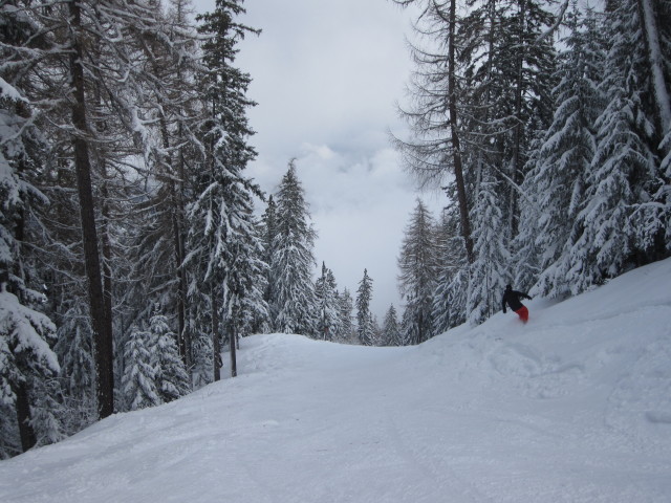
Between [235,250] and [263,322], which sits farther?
[263,322]

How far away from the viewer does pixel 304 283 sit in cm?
3297

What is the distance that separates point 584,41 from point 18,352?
1659 centimetres

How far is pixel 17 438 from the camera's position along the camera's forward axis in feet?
43.8

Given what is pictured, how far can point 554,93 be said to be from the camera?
12359mm

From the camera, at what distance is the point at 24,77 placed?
827cm

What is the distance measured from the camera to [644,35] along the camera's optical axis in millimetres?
8969

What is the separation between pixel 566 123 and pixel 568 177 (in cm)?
158

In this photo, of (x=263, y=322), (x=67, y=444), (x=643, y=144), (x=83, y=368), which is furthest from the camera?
(x=263, y=322)

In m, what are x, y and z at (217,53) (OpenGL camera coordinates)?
(-5.50, 9.22, -17.77)

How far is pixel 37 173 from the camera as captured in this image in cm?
1013

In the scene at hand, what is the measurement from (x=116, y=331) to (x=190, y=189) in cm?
924

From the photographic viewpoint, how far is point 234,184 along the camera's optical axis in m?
17.9

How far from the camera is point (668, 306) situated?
6.58m

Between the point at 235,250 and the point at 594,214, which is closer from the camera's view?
the point at 594,214

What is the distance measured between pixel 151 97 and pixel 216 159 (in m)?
8.13

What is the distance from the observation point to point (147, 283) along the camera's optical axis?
1983 centimetres

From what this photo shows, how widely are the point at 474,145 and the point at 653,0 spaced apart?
5886mm

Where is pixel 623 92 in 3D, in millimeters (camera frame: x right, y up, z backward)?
(7141, 3941, -9445)

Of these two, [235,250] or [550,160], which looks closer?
[550,160]

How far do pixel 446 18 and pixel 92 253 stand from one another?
13936 millimetres

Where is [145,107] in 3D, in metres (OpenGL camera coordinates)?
(-4.23, 3.21, -8.47)

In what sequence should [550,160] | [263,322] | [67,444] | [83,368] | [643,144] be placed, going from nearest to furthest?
[67,444] < [643,144] < [550,160] < [83,368] < [263,322]
